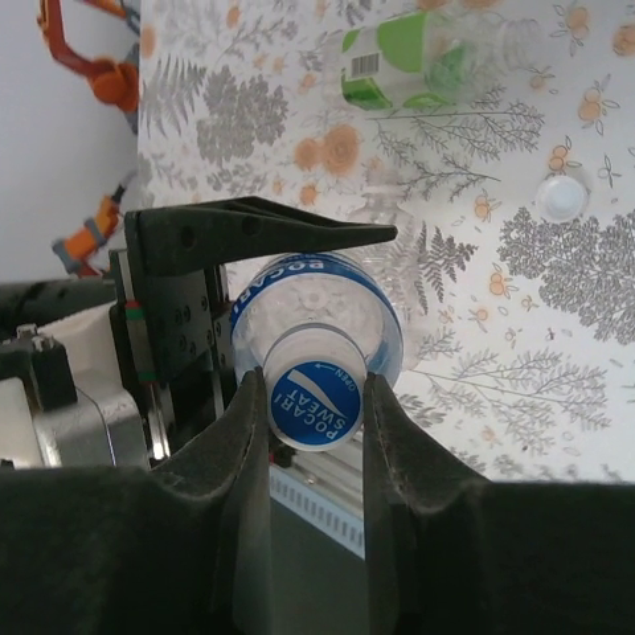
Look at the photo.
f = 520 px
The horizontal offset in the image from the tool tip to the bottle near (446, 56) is 3.2 in right.
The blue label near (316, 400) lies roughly 0.4 in from the fingertips.
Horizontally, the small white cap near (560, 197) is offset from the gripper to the right.
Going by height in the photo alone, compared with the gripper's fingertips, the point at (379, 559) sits lower.
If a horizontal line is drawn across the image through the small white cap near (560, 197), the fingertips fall below it.
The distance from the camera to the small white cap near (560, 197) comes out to 14.0 in.
